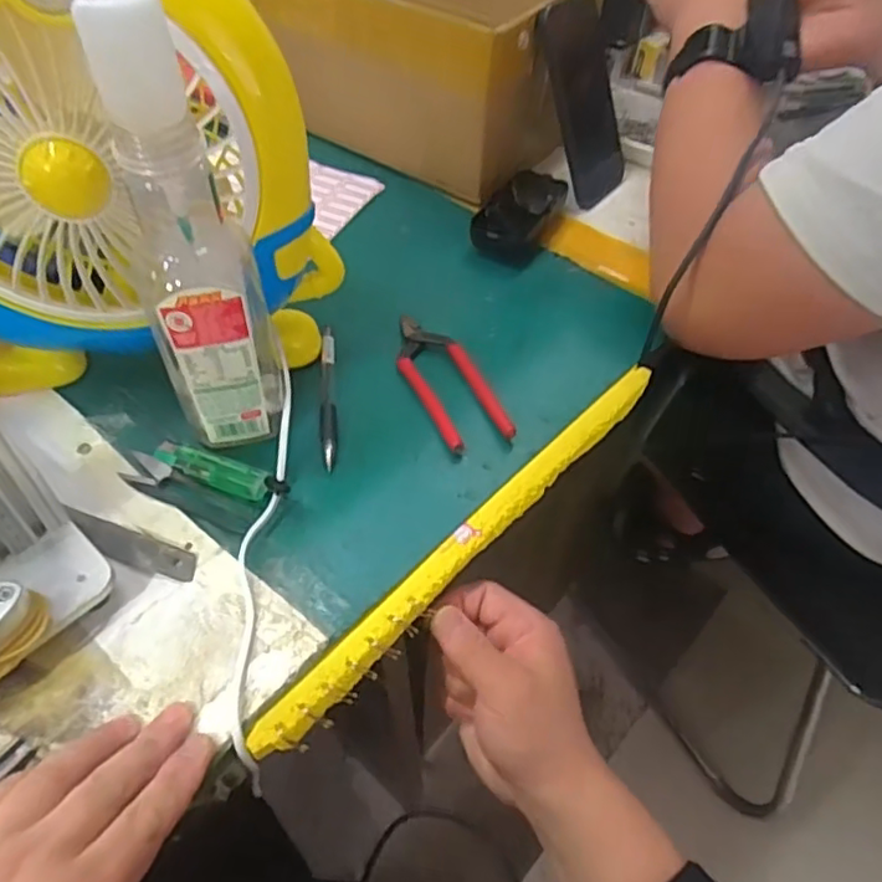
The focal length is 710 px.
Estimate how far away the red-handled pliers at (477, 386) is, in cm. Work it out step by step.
Edge pixels: (401, 317), (511, 443)
Actual size across the line of sight ≈ 11.3 cm
Apparent size = sqrt((511 - 401)^2 + (443 - 317)^2) = 167 px
Depth = focal length * actual size / apparent size = 710 * 11.3 / 167 = 48.0 cm
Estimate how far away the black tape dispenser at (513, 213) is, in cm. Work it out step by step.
Edge pixels: (538, 172), (493, 260)
Actual size across the line of sight ≈ 8.5 cm
Apparent size = sqrt((538 - 493)^2 + (260 - 172)^2) = 99 px
Depth = focal length * actual size / apparent size = 710 * 8.5 / 99 = 61.0 cm
